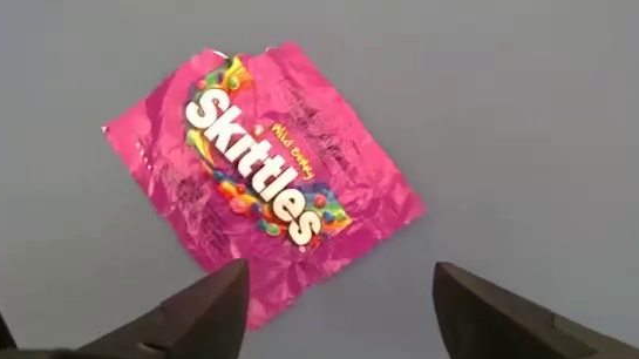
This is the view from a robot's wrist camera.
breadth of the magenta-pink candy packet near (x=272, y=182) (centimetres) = 7.5
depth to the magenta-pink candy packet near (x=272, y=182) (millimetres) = 131
